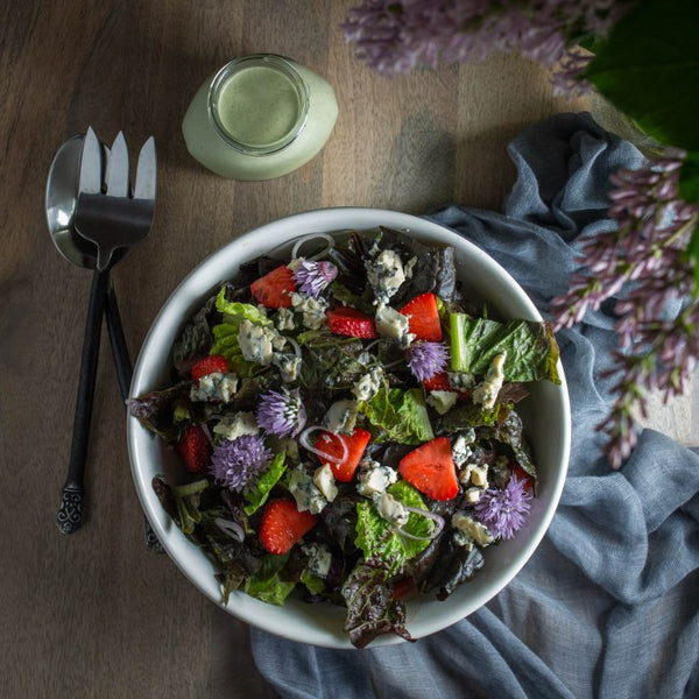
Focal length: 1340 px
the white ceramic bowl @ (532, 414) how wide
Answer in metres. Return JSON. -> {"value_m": 0.261}
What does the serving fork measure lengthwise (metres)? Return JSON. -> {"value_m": 0.250}
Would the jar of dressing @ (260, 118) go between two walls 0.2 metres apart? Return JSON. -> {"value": true}
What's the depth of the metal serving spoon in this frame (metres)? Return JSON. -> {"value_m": 0.849}
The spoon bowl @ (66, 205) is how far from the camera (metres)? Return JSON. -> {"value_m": 0.851}
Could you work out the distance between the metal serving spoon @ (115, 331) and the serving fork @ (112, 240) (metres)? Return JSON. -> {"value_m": 0.058}
